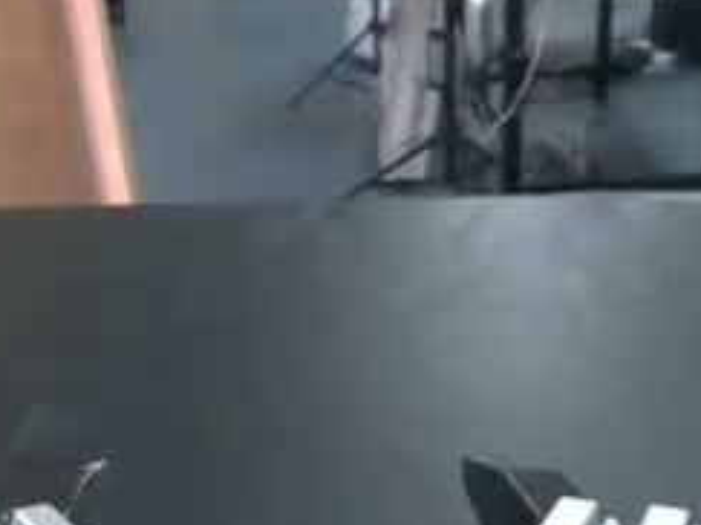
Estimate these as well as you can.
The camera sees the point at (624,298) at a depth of 49 centimeters.
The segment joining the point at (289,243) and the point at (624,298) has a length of 19 centimeters.
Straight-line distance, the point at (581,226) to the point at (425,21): 205 centimeters.
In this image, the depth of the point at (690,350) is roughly 45 centimeters.
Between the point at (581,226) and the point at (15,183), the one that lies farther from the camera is the point at (15,183).
